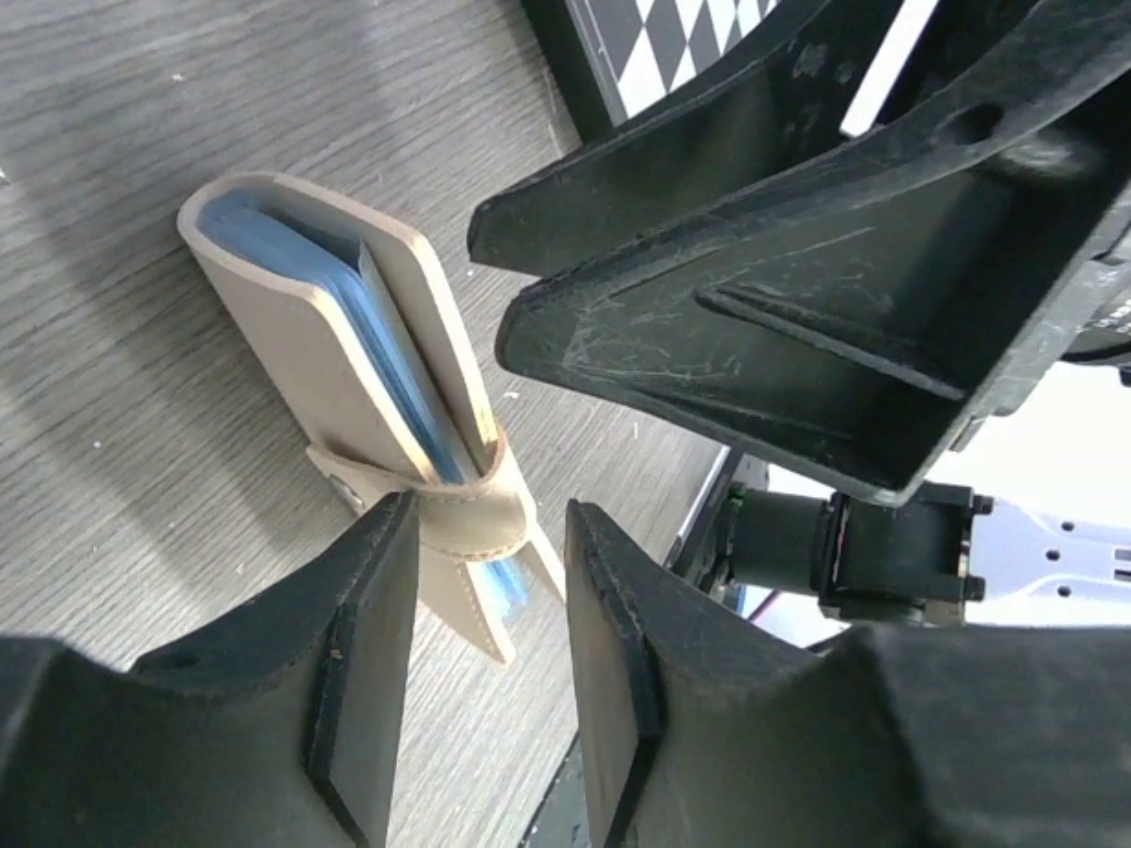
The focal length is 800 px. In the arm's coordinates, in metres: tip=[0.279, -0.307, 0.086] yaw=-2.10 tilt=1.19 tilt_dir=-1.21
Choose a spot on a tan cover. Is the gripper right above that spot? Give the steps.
Tan cover: at (476, 516)
Spot straight below the gripper: (232, 475)
Offset right in the picture ≈ 0.008 m
Offset up in the picture ≈ -0.004 m
Picture right, in the arm's axes = (cos(yaw), sin(yaw)) = (cos(-2.10), sin(-2.10)) = (-0.505, -0.863)
Picture up, in the arm's axes = (-sin(yaw), cos(yaw)) = (0.863, -0.505)
Move = offset right * picture right + offset up * picture up = 0.008 * (-0.505, -0.863) + (-0.004) * (0.863, -0.505) = (-0.007, -0.005) m
Target = tip + move = (0.279, -0.307) + (-0.007, -0.005) = (0.272, -0.312) m
Length of the move = sqrt((-0.007)^2 + (-0.005)^2) = 0.009 m
Lined up (within 0.02 m)? 0.009 < 0.02, so yes
